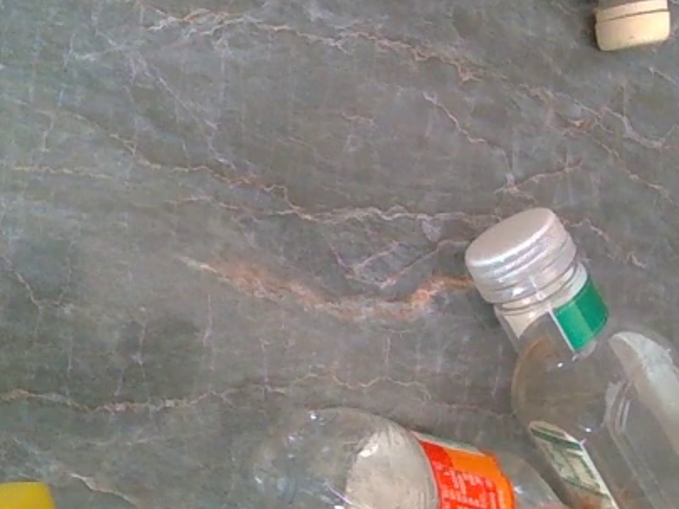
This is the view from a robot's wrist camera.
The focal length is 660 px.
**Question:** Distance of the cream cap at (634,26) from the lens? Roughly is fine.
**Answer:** The camera is 29 cm from the cream cap at (634,26).

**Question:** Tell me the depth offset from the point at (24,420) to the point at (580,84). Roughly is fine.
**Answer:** Just about 10 cm.

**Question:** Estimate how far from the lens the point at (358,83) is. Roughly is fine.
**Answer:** Roughly 26 cm from the viewpoint.

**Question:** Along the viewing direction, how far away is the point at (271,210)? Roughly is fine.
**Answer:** Its depth is about 25 cm.

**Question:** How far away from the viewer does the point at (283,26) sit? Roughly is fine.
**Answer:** About 25 cm from the camera.

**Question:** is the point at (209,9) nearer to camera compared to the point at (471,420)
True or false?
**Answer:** true

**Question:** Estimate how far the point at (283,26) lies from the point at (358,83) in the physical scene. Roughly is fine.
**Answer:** Straight line: 4 cm.

